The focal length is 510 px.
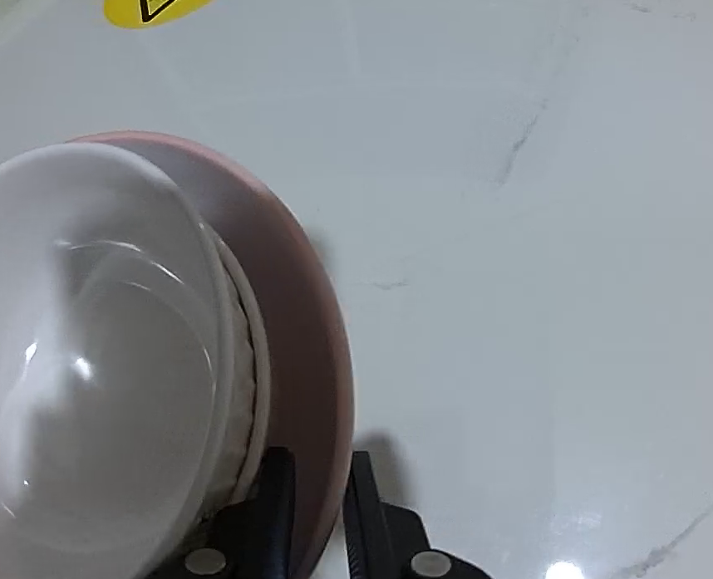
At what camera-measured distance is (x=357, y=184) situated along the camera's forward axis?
0.674 feet

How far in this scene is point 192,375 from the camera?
13.8cm

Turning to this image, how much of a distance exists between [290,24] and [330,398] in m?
0.21

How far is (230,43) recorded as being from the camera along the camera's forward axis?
24.0cm

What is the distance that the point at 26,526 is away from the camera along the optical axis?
0.12 meters

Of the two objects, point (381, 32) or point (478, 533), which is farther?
point (381, 32)

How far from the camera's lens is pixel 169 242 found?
0.408 feet

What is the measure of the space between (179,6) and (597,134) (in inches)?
9.36

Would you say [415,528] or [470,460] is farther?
[470,460]

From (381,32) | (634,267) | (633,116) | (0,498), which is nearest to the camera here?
(0,498)

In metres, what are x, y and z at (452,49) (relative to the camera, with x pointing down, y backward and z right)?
(-0.117, -0.226, 0.048)

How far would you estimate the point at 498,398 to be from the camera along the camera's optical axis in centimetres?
17.4

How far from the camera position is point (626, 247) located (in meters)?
0.19

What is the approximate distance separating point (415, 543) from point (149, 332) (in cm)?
10.0

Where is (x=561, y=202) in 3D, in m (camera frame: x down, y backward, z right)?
(-0.036, -0.196, 0.084)

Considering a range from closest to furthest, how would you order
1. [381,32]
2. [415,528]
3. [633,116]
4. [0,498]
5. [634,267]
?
[415,528]
[0,498]
[634,267]
[633,116]
[381,32]

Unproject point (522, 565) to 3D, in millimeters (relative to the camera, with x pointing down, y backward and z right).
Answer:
(95, -154, 60)

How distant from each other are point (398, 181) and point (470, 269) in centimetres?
4.7

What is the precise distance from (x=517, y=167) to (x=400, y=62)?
0.248 ft

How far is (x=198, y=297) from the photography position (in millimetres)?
133

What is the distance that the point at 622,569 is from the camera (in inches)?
5.85

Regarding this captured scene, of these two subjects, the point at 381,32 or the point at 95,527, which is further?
the point at 381,32

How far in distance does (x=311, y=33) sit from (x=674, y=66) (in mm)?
194
